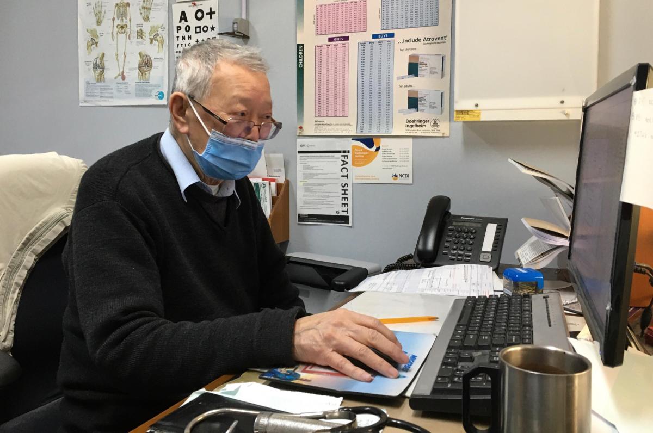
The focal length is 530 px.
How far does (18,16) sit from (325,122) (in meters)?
1.59

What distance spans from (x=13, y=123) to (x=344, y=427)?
255cm

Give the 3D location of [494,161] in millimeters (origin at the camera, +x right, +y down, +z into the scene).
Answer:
(549, -178, 1733)

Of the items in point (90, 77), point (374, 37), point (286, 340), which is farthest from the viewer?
point (90, 77)

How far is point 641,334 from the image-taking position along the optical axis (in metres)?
0.95

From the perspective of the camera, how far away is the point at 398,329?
96 centimetres

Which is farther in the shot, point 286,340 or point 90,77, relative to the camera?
point 90,77

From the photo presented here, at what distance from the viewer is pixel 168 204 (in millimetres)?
1039

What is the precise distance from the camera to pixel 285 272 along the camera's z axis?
1.35 m

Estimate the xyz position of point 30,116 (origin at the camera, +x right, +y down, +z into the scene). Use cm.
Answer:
(-137, -46, 246)

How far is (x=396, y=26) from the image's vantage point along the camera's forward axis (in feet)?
5.90

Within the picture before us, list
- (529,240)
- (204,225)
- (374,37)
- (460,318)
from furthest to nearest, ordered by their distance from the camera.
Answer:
(374,37), (529,240), (204,225), (460,318)

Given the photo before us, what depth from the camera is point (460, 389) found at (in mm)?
626

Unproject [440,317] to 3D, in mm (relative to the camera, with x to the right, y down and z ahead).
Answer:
(222, 197, 1035)

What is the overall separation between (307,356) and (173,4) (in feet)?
5.88

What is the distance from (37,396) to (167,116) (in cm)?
129

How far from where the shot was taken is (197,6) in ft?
6.79

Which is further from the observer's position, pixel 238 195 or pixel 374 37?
pixel 374 37

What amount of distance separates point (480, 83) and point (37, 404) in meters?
1.45

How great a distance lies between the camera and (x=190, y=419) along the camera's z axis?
0.61 metres

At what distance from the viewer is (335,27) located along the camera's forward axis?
1.88 m

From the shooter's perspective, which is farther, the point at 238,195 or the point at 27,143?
the point at 27,143

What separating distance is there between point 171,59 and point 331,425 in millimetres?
1923
